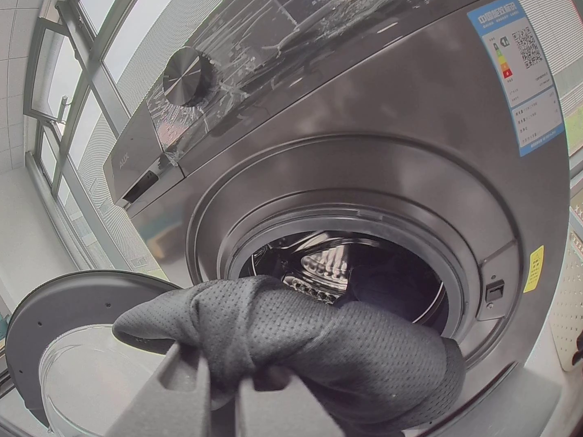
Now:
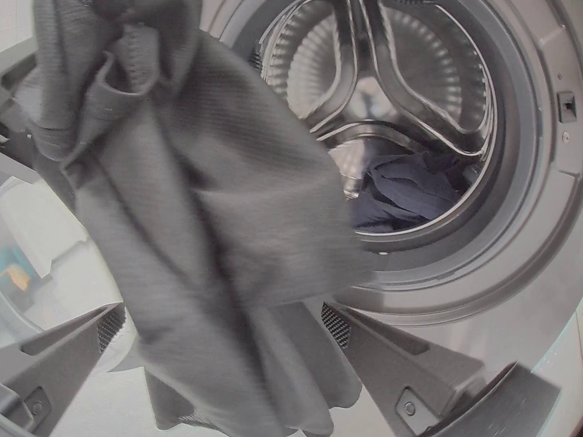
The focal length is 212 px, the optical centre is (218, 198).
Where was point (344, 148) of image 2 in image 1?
[330, 251]
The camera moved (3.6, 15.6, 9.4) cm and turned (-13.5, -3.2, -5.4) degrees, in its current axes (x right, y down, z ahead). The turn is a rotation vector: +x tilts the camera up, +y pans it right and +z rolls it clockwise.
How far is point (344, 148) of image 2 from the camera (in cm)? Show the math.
Match in image 1: (330, 251)
Lens distortion: too large to triangulate
Estimated depth ≈ 41.0 cm
